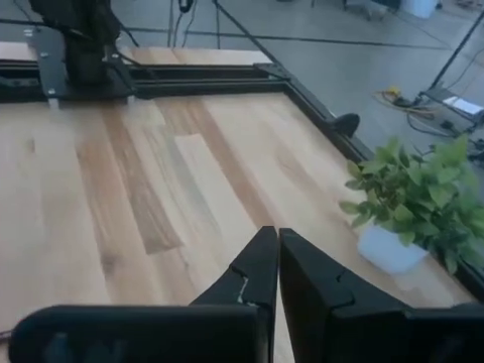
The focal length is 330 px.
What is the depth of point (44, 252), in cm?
31.2
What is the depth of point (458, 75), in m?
3.140
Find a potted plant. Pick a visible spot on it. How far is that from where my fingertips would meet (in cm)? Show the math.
Where the fingertips would meet: pixel (278, 240), depth ≈ 10.9 cm
Potted plant: pixel (425, 210), depth ≈ 31.3 cm
Ahead = object depth - fingertip depth = 31.3 - 10.9 = 20.4 cm
Right of the fingertips ≈ 16.1 cm
Down from the fingertips ≈ 0.6 cm
Distance = √(ahead² + right² + down²) = √(20.4² + 16.1² + 0.6²) = 26.0 cm
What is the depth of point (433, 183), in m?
0.297
